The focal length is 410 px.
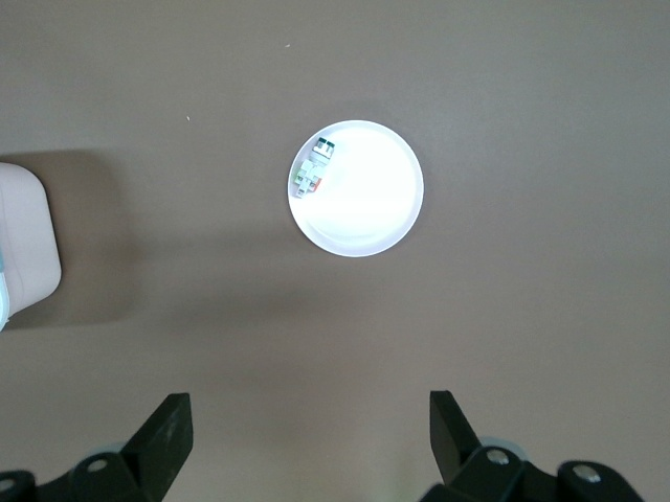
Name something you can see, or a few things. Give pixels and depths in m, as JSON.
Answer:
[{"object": "pink plate", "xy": [366, 209], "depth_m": 0.570}]

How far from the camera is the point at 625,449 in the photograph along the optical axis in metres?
0.62

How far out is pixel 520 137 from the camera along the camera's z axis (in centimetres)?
54.9

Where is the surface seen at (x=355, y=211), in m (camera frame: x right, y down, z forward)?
(0.025, -0.058, 0.572)

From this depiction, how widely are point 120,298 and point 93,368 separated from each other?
0.13m

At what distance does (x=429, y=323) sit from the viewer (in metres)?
0.60

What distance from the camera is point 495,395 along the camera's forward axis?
24.19 inches

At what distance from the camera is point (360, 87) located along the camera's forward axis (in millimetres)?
545

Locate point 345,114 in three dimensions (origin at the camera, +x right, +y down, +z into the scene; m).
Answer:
(0.012, -0.188, 0.551)

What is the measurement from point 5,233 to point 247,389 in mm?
377

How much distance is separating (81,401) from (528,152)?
0.77 meters

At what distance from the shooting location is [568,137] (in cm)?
54.7

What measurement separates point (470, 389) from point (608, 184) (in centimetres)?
35.4

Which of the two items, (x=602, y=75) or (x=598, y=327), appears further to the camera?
(x=598, y=327)

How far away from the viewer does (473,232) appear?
1.882 ft

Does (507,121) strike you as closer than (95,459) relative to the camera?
No

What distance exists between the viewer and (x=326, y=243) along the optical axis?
0.57m
